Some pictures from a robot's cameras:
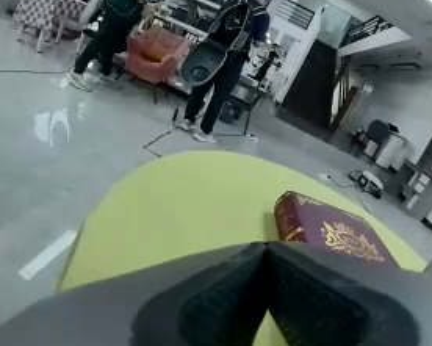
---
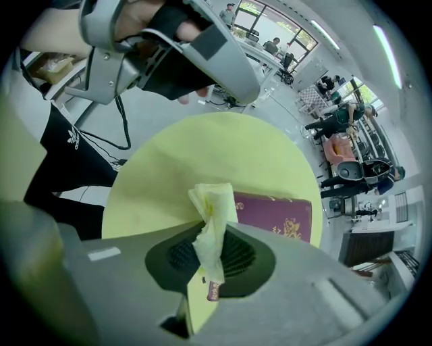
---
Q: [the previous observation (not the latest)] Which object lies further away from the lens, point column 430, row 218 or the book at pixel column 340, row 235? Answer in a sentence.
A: Point column 430, row 218 is the more distant one.
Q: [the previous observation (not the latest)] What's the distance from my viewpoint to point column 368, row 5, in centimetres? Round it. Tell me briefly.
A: Around 249 centimetres.
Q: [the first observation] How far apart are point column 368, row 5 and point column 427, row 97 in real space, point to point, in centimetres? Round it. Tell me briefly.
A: Best guess: 234 centimetres.
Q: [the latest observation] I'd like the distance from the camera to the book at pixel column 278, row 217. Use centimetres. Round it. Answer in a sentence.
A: It's roughly 13 centimetres from the lens.
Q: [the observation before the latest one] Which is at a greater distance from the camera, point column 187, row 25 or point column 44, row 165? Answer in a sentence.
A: Point column 187, row 25 is more distant.
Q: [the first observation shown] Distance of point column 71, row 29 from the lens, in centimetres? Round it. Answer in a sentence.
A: The camera is 352 centimetres from point column 71, row 29.
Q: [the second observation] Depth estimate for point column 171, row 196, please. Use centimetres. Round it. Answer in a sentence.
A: Point column 171, row 196 sits about 14 centimetres away.
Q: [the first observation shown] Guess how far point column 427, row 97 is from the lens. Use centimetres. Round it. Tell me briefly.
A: 329 centimetres or so.
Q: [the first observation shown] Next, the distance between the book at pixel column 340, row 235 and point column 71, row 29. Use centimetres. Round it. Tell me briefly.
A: Around 500 centimetres, point to point.
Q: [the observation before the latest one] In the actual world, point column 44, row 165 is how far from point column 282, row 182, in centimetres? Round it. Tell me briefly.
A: About 132 centimetres.
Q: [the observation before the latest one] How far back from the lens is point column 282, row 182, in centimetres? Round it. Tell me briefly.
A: Looks like 47 centimetres.
